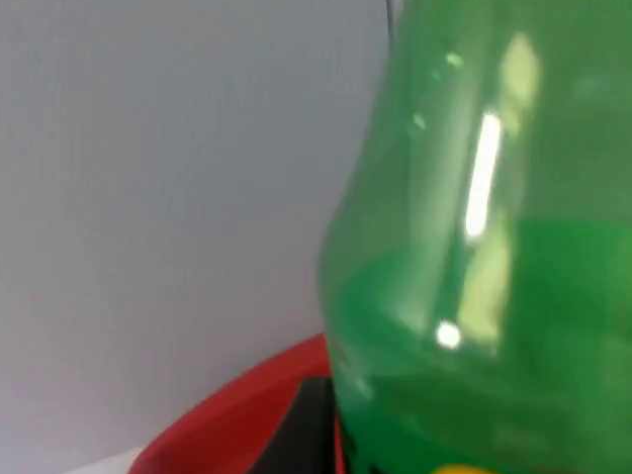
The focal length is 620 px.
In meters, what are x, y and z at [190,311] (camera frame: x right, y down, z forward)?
(-0.055, 0.033, 0.272)

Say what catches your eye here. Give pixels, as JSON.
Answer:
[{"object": "bottle", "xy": [480, 246]}]

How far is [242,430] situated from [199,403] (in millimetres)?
24

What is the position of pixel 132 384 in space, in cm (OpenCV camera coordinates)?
(-8.0, 6.5, 27.4)

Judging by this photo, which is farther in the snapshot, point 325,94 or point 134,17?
point 325,94

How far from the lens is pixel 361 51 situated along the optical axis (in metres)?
0.259

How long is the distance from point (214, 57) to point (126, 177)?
0.185ft

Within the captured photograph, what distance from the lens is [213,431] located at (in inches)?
10.55

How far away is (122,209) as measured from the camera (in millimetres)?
243

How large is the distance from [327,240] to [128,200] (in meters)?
0.091

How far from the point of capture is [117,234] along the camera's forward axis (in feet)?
0.806

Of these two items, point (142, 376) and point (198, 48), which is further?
point (142, 376)

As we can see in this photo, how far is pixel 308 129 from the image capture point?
262 mm

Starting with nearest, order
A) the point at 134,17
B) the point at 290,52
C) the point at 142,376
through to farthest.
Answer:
the point at 134,17
the point at 290,52
the point at 142,376

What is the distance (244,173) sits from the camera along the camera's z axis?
258mm

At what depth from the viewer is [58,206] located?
232 mm

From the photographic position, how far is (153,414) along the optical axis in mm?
284

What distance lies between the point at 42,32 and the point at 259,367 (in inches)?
6.57
